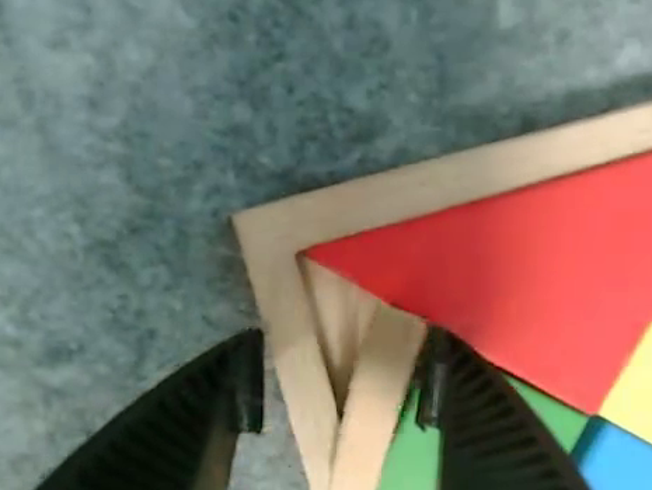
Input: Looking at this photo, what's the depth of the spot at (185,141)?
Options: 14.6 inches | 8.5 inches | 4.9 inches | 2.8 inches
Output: 4.9 inches
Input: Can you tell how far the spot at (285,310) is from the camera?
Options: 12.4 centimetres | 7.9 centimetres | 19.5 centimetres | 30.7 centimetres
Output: 12.4 centimetres
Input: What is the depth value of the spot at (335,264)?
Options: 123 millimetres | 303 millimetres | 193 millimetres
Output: 123 millimetres
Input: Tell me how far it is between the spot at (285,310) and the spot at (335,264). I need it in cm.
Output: 1.3 centimetres
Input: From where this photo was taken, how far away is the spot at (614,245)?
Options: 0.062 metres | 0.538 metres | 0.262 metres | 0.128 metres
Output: 0.128 metres
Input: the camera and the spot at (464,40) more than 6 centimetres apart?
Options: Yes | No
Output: Yes
